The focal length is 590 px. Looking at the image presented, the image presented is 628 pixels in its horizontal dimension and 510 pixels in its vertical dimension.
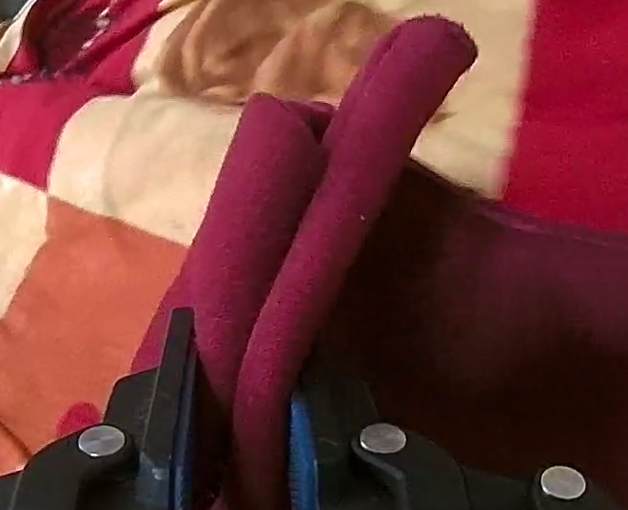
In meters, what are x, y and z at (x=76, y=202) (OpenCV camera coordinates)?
(-0.137, -0.029, 0.320)

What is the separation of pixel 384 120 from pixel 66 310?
0.26 meters

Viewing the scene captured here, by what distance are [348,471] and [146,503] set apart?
29 millimetres

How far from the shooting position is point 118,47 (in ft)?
1.32

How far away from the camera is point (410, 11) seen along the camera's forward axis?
0.33 metres

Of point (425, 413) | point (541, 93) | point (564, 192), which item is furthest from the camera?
point (541, 93)

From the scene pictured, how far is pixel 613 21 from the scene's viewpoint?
11.77 inches

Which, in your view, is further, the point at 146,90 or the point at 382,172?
the point at 146,90

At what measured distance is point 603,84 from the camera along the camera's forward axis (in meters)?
0.30

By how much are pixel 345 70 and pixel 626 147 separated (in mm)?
169

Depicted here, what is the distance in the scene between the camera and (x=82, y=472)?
0.235 feet

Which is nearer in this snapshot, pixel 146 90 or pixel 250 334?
pixel 250 334

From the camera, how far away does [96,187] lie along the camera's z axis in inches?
12.30

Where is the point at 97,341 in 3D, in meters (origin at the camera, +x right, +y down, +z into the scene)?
(-0.115, 0.049, 0.299)

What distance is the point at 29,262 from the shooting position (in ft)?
1.09

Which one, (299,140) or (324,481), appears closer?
(324,481)

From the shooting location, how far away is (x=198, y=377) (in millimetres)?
97

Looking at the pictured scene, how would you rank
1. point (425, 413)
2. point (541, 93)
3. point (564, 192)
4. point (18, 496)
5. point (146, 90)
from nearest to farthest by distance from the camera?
point (18, 496)
point (425, 413)
point (564, 192)
point (541, 93)
point (146, 90)

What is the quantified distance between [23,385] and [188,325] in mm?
248

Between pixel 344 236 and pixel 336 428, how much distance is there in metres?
0.03

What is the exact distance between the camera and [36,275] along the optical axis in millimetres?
328

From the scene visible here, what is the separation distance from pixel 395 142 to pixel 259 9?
0.27m

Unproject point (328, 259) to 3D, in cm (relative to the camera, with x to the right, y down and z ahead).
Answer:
(0.3, 0.1, 10.2)
